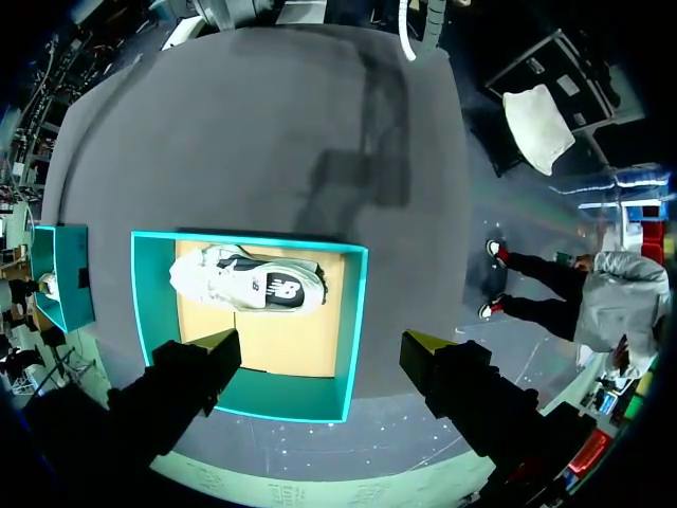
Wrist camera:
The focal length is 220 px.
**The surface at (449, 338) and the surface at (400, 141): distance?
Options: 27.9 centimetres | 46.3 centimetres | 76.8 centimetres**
46.3 centimetres

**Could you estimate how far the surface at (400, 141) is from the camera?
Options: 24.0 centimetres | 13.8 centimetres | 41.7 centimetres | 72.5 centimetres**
41.7 centimetres

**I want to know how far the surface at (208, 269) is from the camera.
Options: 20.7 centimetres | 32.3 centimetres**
32.3 centimetres

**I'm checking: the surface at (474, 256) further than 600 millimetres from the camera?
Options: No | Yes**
Yes

